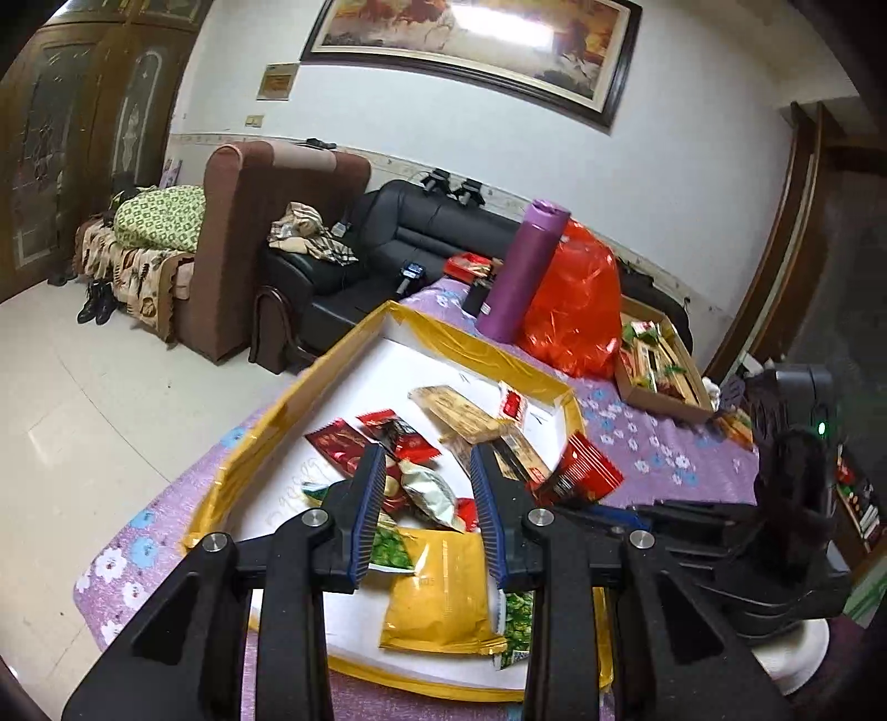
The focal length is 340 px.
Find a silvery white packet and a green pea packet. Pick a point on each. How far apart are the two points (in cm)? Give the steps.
Silvery white packet: at (430, 494), depth ≈ 18.8 cm
Green pea packet: at (391, 547), depth ≈ 15.3 cm
Difference across the image ≈ 2.5 cm
Depth difference = 18.8 - 15.3 = 3.5 cm
Total distance = sqrt(difference across the image^2 + depth difference^2) = sqrt(2.5^2 + 3.5^2) = 4.3 cm
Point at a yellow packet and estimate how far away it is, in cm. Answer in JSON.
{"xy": [438, 594], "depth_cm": 14.2}
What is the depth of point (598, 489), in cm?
15.5
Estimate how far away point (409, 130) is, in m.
1.570
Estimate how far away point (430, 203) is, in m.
1.533
